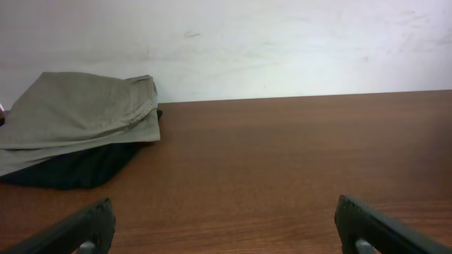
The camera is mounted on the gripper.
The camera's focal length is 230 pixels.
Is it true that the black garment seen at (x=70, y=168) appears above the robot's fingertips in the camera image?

yes

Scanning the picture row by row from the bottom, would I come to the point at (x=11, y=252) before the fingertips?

yes

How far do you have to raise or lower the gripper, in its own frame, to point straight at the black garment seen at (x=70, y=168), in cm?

14.9 down

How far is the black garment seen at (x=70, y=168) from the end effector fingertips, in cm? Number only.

37.2

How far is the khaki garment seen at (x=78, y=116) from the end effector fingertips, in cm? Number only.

44.6

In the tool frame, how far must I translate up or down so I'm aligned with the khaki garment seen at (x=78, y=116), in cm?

10.0 down

